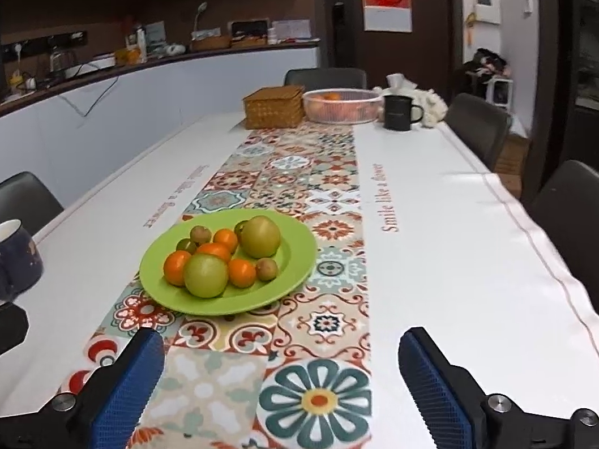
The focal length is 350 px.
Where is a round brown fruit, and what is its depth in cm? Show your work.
Pixel: (262, 238)
Opposite edges: (244, 226), (277, 249)
Size in pixels = sqrt((277 - 244)^2 + (249 - 226)^2) = 40 px
Actual size ≈ 4.9 cm
Depth = focal length * actual size / size in pixels = 350 * 4.9 / 40 = 42.9 cm
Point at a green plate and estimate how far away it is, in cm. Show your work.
Pixel: (296, 255)
Opposite edges: (140, 281), (316, 243)
Size in pixels = sqrt((316 - 140)^2 + (281 - 243)^2) = 180 px
Actual size ≈ 21.5 cm
Depth = focal length * actual size / size in pixels = 350 * 21.5 / 180 = 41.8 cm
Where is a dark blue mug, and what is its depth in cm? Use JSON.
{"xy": [10, 250], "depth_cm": 37.0}
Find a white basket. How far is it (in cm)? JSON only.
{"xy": [356, 105], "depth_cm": 96.8}
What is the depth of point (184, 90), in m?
2.04
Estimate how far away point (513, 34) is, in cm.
152.8
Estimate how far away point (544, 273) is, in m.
0.36
